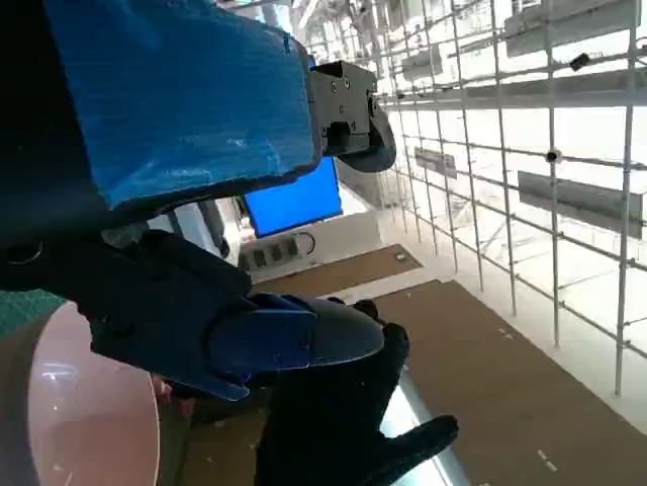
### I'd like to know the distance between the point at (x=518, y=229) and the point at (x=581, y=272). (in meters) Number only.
0.65

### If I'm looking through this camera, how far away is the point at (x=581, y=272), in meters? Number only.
2.71

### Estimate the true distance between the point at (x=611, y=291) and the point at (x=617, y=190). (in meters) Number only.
0.68

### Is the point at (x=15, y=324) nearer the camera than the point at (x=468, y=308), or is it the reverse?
point at (x=15, y=324)

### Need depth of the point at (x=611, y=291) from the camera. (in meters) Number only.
2.50

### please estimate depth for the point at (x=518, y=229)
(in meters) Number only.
3.25

